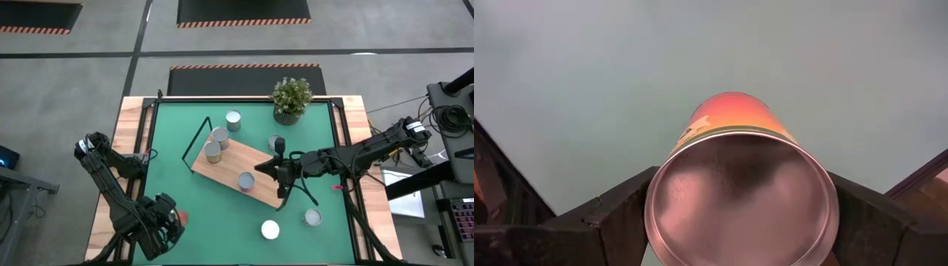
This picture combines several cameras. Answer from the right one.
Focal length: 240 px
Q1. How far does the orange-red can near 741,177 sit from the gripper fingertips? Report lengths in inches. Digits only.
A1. 0.7

